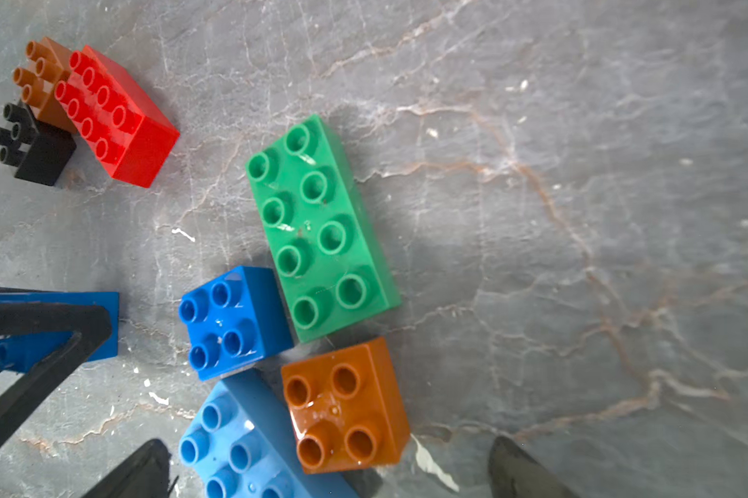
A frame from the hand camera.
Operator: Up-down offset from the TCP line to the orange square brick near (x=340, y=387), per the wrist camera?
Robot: up 0.016 m
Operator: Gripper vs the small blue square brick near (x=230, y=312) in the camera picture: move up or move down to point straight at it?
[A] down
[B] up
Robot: [B] up
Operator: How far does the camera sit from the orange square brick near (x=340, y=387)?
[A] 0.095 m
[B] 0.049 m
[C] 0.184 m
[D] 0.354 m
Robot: [A] 0.095 m
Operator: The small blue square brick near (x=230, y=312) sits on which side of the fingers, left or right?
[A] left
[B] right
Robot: [A] left
